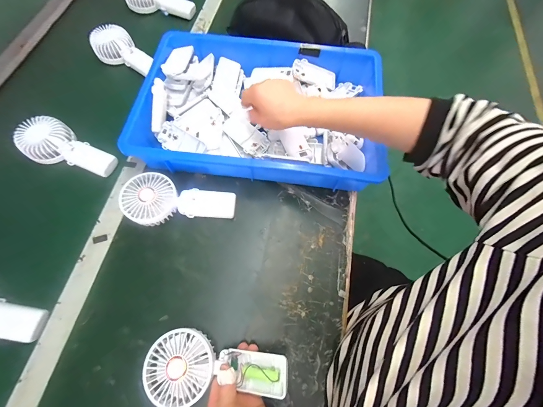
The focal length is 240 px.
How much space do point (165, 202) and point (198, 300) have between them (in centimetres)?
16.2

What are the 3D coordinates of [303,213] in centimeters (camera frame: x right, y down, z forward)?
(5.6, 1.8, 43.1)

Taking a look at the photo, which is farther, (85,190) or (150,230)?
(85,190)

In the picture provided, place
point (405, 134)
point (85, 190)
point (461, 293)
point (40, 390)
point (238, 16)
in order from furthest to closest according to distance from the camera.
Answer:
point (85, 190) → point (238, 16) → point (40, 390) → point (405, 134) → point (461, 293)

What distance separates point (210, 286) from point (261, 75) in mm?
426

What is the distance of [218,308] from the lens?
0.374 meters

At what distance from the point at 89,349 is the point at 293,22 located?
0.736 m

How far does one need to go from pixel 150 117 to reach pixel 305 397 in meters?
0.504

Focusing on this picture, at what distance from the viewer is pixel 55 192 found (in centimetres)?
61.3

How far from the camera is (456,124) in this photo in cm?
26.6

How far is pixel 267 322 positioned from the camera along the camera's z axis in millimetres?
370

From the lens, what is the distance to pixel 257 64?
523 mm

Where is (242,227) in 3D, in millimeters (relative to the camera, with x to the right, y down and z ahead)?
(-50, 42, 424)

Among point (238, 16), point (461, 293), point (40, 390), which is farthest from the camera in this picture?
point (238, 16)

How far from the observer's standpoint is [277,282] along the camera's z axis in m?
0.390

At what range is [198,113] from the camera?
0.480 metres

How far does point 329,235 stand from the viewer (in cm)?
41.7

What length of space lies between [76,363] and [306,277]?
0.345m

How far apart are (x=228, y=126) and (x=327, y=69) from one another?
24.8cm

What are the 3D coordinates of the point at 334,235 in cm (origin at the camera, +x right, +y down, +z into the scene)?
(10.8, 5.5, 41.7)

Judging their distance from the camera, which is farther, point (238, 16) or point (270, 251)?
point (238, 16)

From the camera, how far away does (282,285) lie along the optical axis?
38.8cm

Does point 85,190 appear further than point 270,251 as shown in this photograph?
Yes
